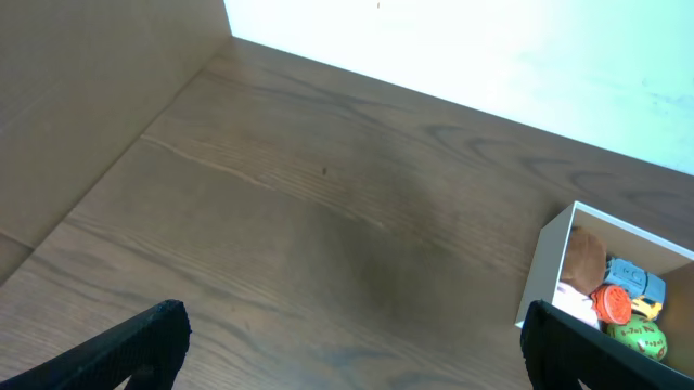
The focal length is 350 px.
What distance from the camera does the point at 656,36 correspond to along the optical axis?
52.5cm

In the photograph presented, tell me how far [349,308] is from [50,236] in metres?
0.497

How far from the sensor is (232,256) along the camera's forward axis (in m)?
0.563

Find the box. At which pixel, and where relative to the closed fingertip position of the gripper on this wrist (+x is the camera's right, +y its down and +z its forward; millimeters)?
(547, 270), offset (288, 75, 411)

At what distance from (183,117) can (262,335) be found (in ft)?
1.516

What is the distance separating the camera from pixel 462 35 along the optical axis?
2.072ft

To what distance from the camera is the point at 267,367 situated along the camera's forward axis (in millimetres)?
484

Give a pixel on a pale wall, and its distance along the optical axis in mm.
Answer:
(489, 54), 644 mm

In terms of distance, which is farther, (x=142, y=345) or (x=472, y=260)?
(x=472, y=260)

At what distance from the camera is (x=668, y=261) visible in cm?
52.8

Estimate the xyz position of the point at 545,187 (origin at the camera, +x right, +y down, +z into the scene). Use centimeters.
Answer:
(37.2, -1.3, 66.1)

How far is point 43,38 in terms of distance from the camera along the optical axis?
0.460 m

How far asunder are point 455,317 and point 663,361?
27.0 cm

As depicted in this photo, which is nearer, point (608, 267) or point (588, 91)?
point (608, 267)

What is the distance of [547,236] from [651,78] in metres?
0.315

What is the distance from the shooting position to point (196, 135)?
685mm

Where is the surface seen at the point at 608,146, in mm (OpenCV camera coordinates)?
(531, -99, 711)

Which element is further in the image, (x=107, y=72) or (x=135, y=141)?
(x=135, y=141)

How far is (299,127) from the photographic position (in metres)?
0.707
